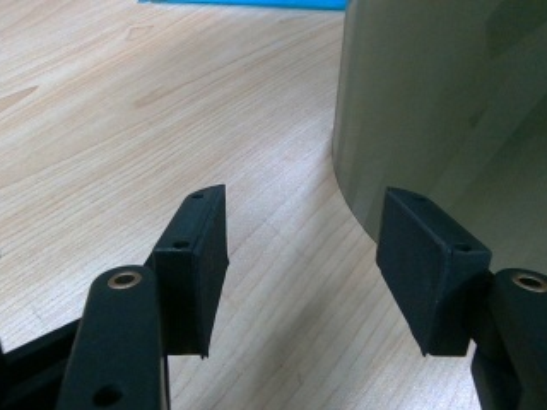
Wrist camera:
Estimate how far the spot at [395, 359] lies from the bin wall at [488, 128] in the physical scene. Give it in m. ~0.096 meters
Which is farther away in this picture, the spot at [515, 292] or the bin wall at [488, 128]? the bin wall at [488, 128]
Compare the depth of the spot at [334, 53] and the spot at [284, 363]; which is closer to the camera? the spot at [284, 363]
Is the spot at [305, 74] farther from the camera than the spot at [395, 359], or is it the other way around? the spot at [305, 74]
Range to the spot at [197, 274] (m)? ~0.074 meters
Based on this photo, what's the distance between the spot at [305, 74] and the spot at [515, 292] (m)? ~0.190 meters
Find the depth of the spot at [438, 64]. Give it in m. ~0.096 meters
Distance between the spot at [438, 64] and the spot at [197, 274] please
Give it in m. ~0.079 meters
